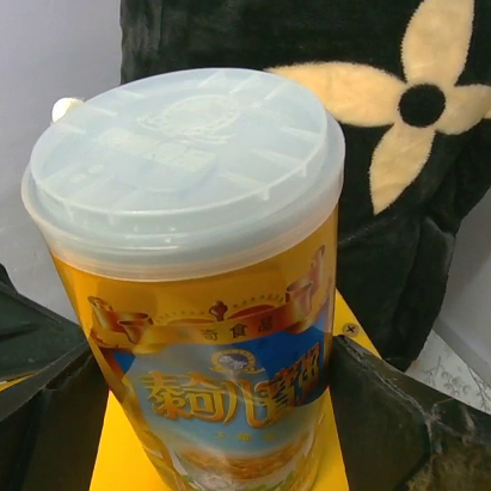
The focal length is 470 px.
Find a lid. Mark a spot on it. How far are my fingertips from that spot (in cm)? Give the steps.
Where the fingertips would meet: at (220, 344), depth ≈ 14.9 cm
Lid: at (190, 173), depth ≈ 8.4 cm
Forward = object depth - fingertip depth = 8.4 - 14.9 = -6.5 cm
Right of the fingertips ≈ -0.5 cm
Down from the fingertips ≈ -3.9 cm
Straight-line distance = √(forward² + right² + down²) = √((-6.5)² + (-0.5)² + (-3.9)²) = 7.6 cm
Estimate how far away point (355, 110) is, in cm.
30.2
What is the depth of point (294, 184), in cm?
8.1
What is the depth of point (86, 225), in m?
0.080
